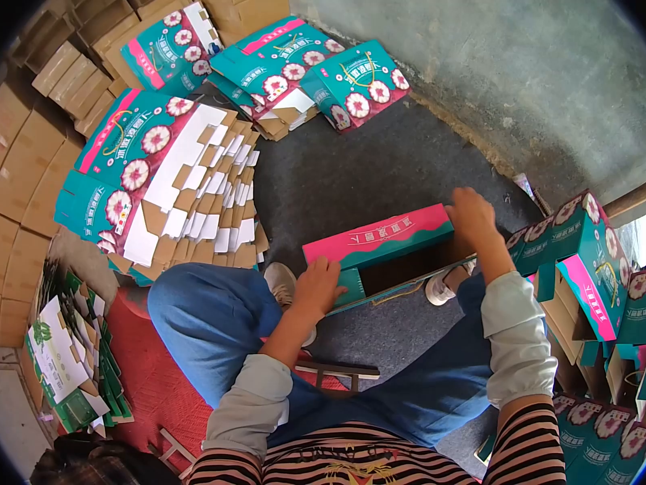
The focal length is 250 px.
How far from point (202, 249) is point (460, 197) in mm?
593

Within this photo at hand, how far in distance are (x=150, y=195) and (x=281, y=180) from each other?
0.439m

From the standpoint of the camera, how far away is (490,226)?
1.035 ft

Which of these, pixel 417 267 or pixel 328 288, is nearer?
pixel 328 288

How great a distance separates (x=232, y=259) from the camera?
0.652m

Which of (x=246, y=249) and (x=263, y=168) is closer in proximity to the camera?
(x=246, y=249)

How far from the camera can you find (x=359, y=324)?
69.6cm

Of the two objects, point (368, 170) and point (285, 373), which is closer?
point (285, 373)

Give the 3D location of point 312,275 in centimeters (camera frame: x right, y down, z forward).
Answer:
(-1.8, 5.7, 42.7)

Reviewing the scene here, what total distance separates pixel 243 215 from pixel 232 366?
0.469 meters

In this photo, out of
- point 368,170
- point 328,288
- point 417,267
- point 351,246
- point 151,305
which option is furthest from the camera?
point 368,170

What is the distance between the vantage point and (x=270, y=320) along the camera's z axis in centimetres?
47.0

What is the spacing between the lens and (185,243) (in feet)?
1.857

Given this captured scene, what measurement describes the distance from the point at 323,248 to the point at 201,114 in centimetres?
51.9

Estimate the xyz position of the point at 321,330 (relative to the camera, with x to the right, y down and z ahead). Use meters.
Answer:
(-0.005, 0.255, 0.691)

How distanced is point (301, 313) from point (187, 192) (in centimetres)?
42.9

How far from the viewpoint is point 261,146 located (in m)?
0.857

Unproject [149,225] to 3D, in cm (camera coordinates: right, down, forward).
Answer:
(-42.9, -4.6, 50.8)

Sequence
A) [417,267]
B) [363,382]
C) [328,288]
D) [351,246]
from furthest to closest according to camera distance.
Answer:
1. [417,267]
2. [363,382]
3. [351,246]
4. [328,288]

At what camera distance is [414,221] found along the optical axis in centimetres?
50.8

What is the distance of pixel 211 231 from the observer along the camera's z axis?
60.1 cm

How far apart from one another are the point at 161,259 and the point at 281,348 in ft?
1.308

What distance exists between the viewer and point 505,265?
28.2 centimetres
